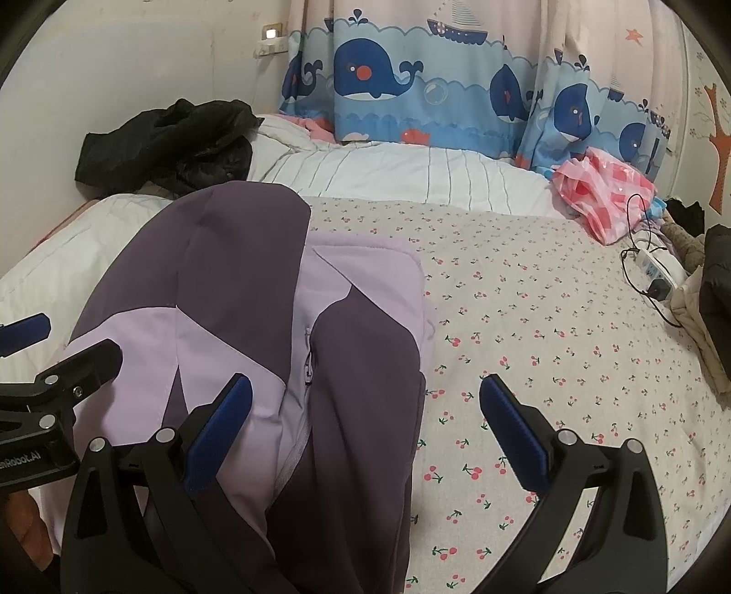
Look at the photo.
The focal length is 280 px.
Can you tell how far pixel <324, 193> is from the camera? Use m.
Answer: 0.636 metres
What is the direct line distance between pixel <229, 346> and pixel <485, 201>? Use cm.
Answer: 67.8 centimetres
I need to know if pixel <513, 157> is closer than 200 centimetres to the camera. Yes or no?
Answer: yes
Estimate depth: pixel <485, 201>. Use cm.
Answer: 62.9 centimetres
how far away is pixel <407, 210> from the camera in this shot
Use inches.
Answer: 22.4 inches
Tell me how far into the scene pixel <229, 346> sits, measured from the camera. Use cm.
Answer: 12.8 centimetres
